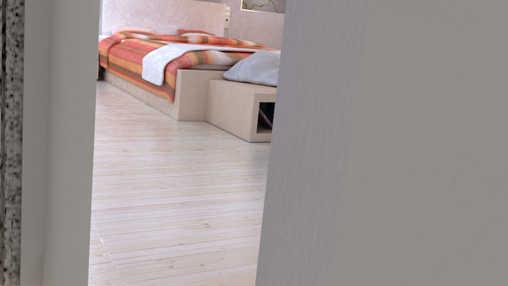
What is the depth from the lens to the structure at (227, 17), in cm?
680.3
